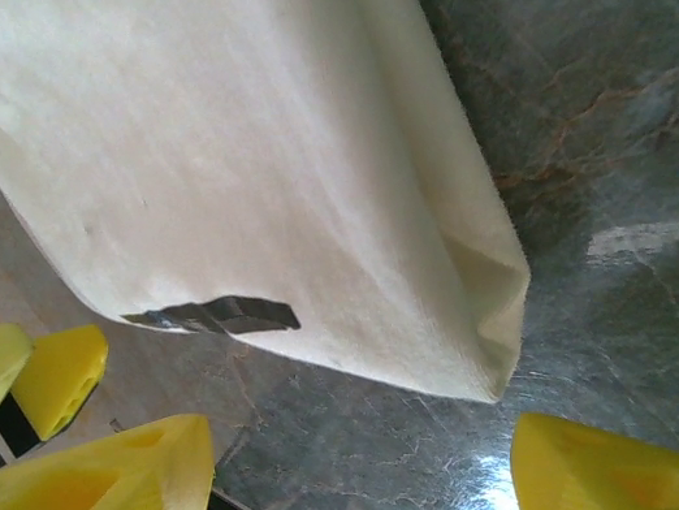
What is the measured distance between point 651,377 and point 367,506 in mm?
165

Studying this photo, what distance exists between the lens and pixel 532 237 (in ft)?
0.289

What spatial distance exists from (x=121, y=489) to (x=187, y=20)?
0.079 meters

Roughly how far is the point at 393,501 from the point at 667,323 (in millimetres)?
150

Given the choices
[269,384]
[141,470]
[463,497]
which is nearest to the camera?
[141,470]

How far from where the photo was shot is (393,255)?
0.271 feet

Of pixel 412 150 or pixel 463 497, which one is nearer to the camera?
pixel 412 150

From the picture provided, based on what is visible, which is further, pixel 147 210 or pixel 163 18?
pixel 147 210

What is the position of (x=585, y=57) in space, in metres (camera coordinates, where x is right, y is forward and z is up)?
(0.033, 0.066, 0.027)

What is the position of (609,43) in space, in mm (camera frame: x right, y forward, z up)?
(35, 63, 27)

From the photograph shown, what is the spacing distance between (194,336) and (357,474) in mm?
101

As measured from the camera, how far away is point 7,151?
0.641 feet

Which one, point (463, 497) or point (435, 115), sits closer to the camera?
point (435, 115)

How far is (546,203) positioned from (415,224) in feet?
0.074

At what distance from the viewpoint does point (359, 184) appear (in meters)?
0.079

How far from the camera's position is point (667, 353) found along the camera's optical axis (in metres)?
0.083

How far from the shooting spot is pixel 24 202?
20.8cm

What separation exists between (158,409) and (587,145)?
42.6 cm

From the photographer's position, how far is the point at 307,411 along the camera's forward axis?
0.676 ft

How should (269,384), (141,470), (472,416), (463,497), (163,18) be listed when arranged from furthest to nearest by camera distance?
(269,384) > (463,497) > (472,416) > (163,18) > (141,470)

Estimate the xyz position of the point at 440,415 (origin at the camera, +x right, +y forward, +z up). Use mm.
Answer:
(28, 141, -45)

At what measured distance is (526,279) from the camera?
0.287 ft

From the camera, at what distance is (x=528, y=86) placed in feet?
0.242
